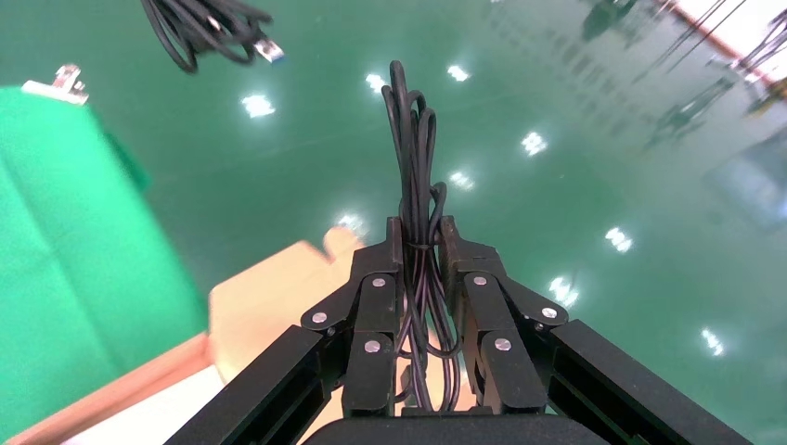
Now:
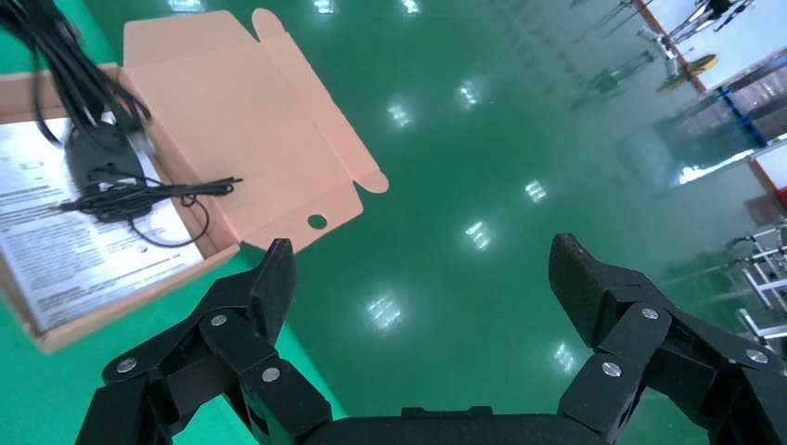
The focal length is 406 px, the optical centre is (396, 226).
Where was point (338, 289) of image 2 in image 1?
out of view
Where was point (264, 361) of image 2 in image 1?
on the gripper
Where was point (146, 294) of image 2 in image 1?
out of view
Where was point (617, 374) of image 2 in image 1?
on the gripper
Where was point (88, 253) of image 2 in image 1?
out of view
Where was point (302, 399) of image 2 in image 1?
on the gripper
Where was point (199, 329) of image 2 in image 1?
on the gripper
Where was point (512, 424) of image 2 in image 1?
on the gripper
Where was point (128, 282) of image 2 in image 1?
out of view
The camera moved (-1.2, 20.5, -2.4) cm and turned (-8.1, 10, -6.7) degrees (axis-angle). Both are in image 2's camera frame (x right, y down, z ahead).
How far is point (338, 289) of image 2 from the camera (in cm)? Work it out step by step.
Match in image 1: out of view, so can't triangulate
Depth by eye ≈ 52.8 cm
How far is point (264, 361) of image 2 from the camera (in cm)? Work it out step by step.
Match in image 1: it moves with the camera, so can't triangulate
Depth by eye ≈ 8.6 cm
